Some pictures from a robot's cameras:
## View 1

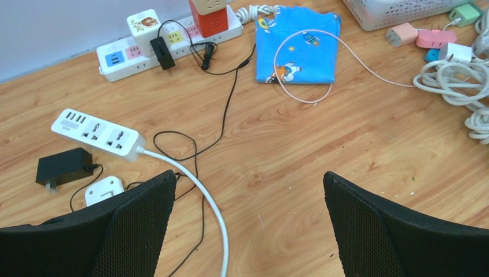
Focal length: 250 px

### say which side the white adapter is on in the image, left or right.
Left

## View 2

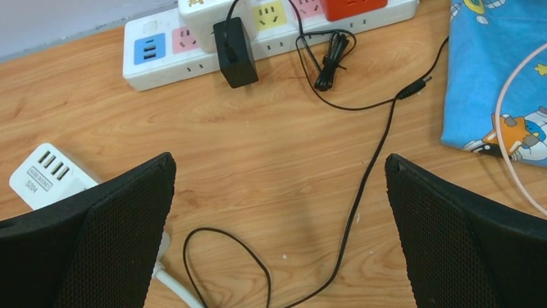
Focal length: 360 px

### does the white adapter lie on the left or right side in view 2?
Left

